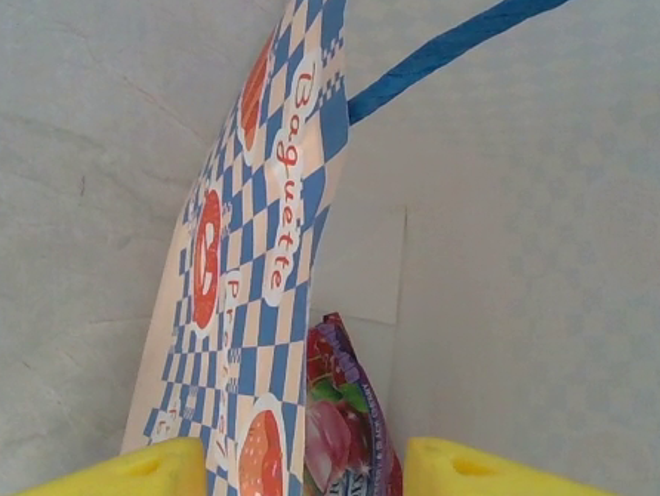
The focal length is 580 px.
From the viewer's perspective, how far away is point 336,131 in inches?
4.43

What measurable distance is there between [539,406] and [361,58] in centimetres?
19.6

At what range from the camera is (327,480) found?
33.2 centimetres

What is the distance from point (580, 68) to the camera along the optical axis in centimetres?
23.1

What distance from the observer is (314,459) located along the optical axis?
0.327 meters

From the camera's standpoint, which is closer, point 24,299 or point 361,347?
point 24,299

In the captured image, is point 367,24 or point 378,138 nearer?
point 367,24

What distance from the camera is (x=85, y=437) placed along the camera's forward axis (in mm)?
320

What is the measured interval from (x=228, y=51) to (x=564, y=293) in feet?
0.894

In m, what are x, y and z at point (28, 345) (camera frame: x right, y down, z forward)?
(-0.170, 0.055, 0.318)

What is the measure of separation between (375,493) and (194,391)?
0.631 ft

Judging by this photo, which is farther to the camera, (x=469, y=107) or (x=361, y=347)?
(x=361, y=347)

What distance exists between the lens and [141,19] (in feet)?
1.265

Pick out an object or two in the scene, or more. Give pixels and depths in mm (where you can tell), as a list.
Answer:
- blue cord handle [530, 3]
- paper bag [277, 261]: 135 mm
- purple-red packet [342, 444]: 337 mm

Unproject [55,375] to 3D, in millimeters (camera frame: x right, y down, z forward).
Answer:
(-156, 72, 320)

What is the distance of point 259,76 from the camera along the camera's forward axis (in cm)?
17.6

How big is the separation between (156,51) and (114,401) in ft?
0.751

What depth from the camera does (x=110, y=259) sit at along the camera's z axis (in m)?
0.345
